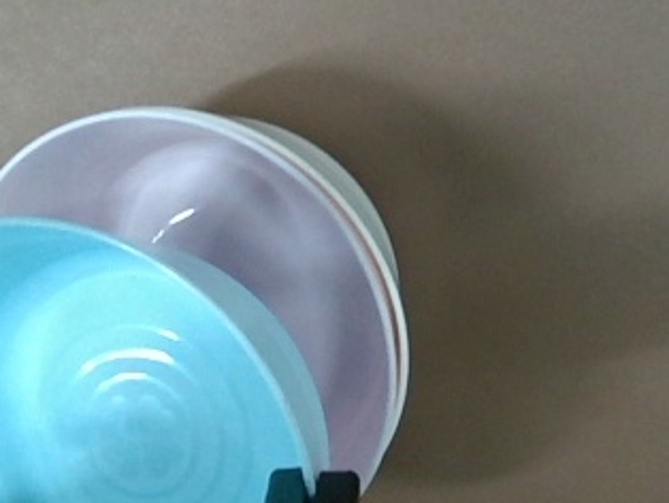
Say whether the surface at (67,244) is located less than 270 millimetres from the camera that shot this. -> yes
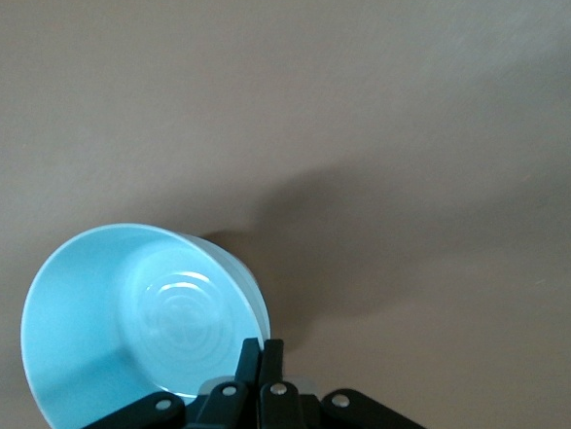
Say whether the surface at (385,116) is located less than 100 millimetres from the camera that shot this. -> no
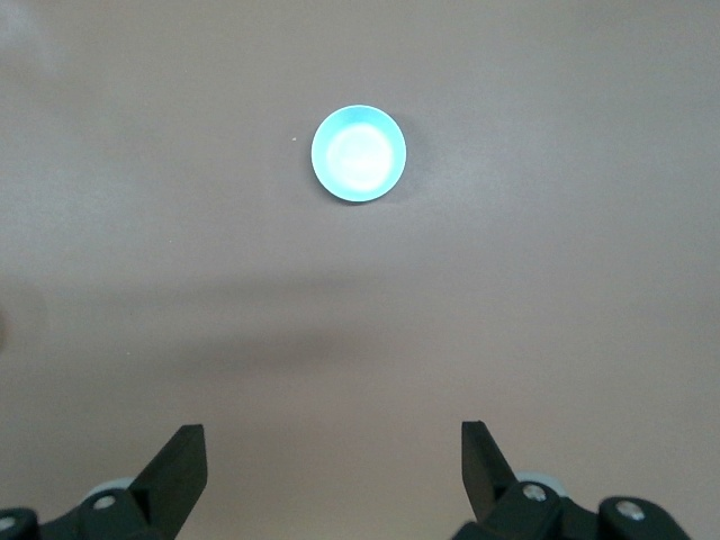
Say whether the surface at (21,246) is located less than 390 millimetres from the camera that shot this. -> no
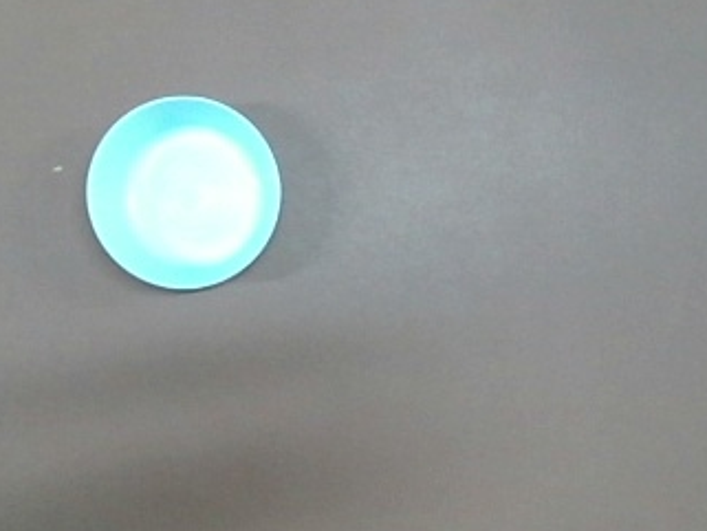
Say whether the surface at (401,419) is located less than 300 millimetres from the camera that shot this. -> no
